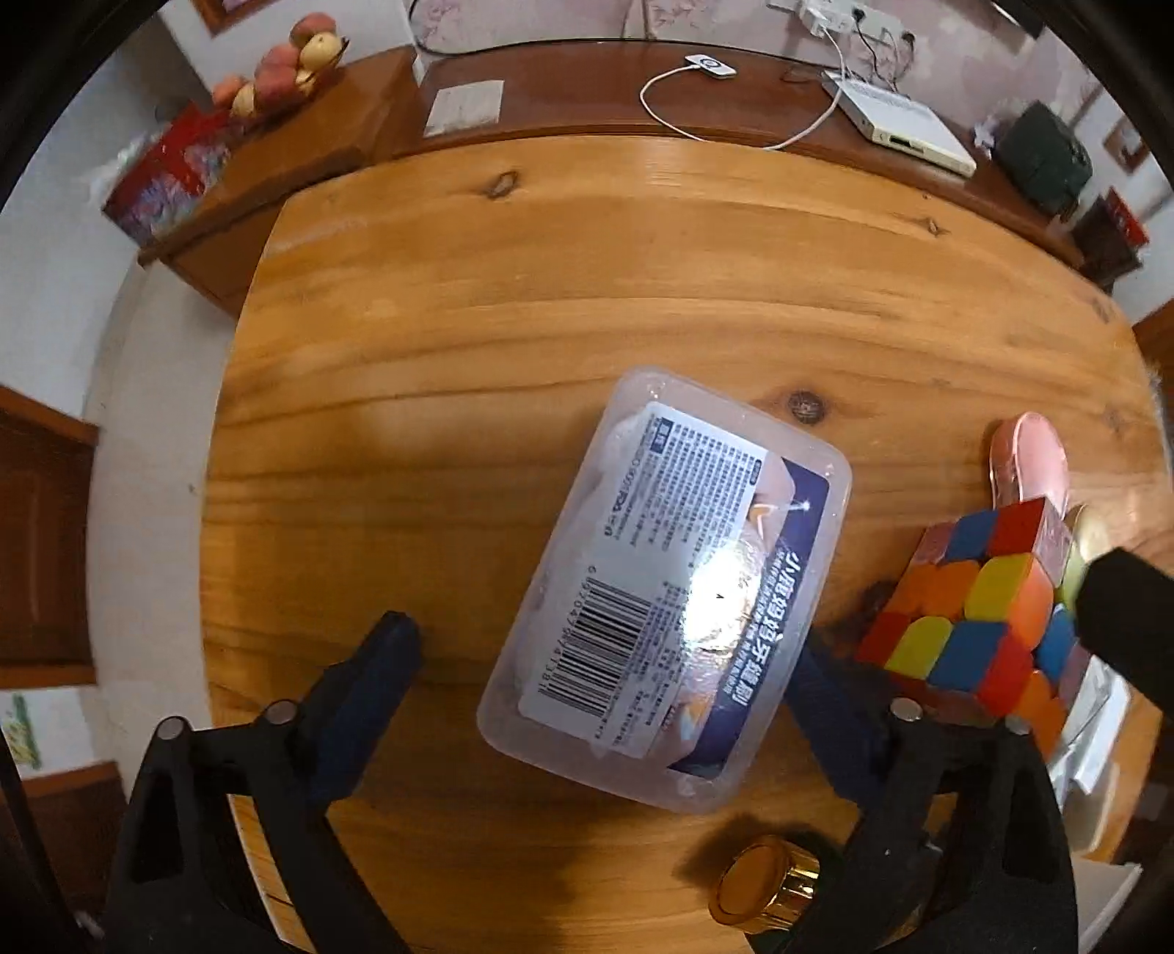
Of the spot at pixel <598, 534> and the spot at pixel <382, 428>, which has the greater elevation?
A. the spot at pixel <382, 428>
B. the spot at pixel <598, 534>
B
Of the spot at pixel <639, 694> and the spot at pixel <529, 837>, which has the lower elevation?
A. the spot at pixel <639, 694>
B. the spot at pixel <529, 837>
B
